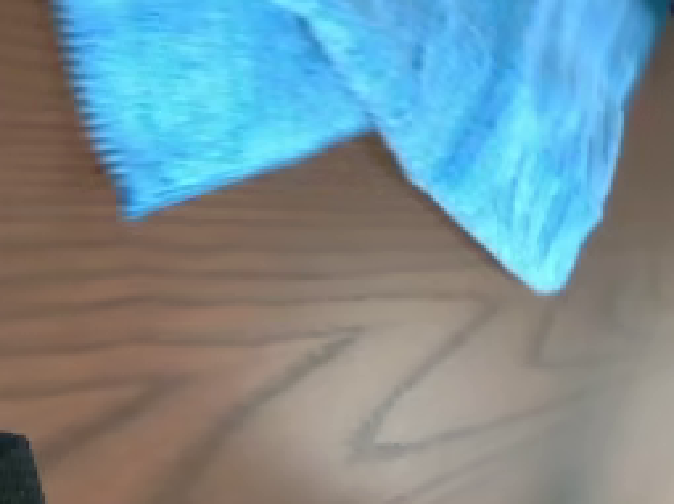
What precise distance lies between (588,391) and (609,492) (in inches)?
4.58

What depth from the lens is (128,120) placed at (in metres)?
0.220

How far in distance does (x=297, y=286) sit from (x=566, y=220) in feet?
0.632

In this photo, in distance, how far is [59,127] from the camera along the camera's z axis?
20.8 centimetres

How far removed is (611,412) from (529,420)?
0.128m

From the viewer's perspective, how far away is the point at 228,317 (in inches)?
10.49

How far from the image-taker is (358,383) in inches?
12.95

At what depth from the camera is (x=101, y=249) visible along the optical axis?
0.226 metres

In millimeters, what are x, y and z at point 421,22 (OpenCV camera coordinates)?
(31, -83, 302)

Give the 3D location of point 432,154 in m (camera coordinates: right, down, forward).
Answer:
(0.037, -0.038, 0.326)

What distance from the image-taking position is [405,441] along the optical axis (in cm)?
36.5

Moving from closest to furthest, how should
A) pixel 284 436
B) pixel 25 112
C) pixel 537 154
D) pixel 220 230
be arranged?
pixel 25 112
pixel 220 230
pixel 284 436
pixel 537 154

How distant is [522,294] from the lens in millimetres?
420

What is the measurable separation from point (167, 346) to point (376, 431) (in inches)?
4.83

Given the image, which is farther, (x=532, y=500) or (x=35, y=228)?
(x=532, y=500)

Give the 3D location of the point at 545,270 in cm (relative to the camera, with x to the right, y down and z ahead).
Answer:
(10.6, 0.9, 42.7)

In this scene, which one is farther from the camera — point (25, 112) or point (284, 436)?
point (284, 436)

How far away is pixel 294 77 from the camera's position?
261 mm

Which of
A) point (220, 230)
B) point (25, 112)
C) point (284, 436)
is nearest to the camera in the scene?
point (25, 112)

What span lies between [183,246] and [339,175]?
6.7 cm

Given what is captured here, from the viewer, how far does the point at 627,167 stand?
0.493 m

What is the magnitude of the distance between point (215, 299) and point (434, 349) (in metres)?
0.134
